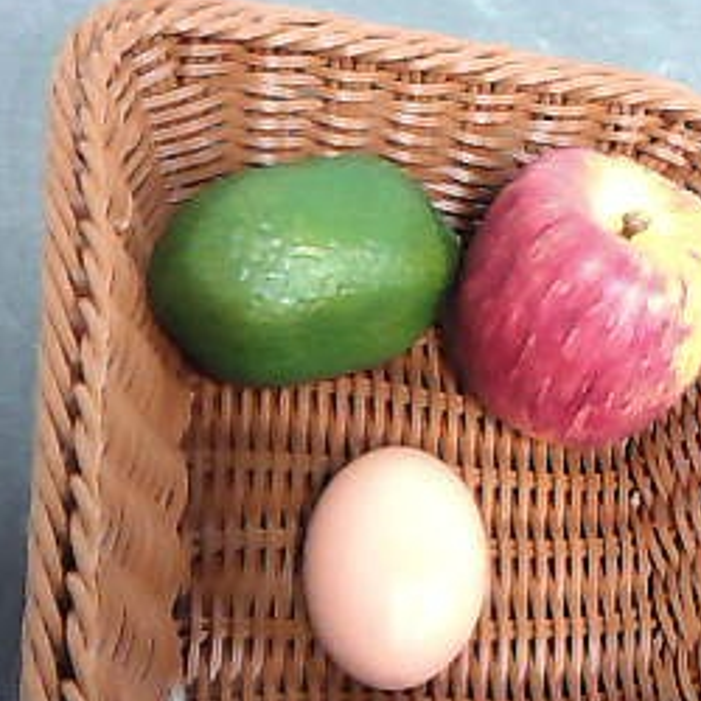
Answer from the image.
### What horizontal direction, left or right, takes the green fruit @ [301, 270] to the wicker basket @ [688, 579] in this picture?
Right.

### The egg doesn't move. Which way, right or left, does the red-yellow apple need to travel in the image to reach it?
Left.

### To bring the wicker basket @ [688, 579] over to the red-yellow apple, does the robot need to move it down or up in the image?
Up.

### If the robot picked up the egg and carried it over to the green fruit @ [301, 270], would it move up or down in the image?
Up.

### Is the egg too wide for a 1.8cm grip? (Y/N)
Y.

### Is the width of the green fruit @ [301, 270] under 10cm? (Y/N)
Y.

